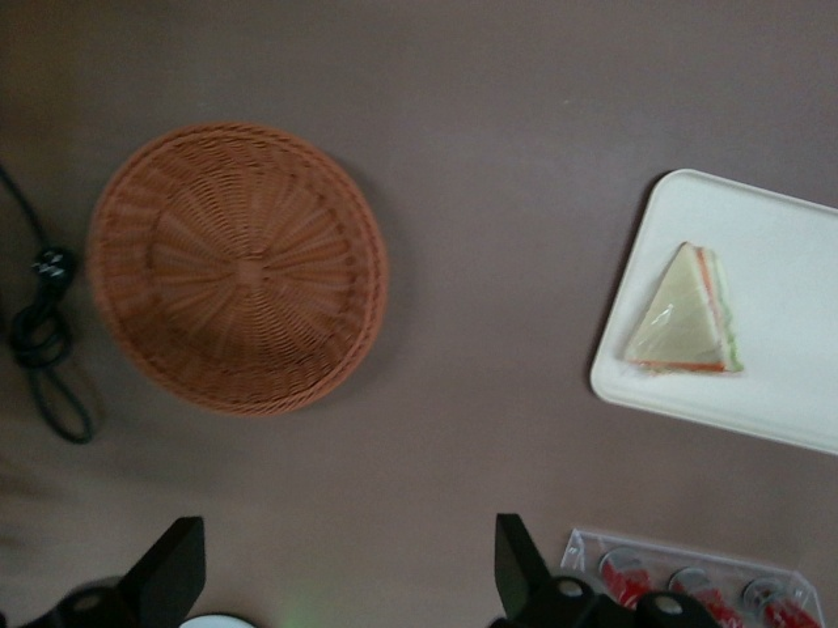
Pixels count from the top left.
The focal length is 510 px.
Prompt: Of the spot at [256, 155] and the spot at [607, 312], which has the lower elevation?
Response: the spot at [607, 312]

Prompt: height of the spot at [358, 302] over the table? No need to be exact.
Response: 4 centimetres

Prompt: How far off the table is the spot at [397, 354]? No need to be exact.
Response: 0 centimetres

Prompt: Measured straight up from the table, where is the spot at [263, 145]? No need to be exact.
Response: 4 centimetres

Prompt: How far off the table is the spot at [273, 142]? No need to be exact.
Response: 4 centimetres

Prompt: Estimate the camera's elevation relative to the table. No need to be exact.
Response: 55 centimetres

